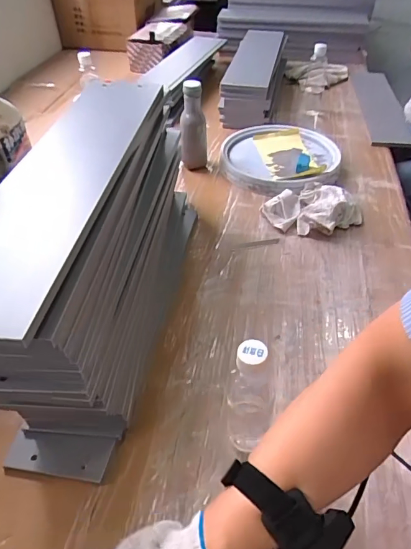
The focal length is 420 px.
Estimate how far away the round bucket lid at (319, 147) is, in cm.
109.7
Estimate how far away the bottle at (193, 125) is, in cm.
104.0
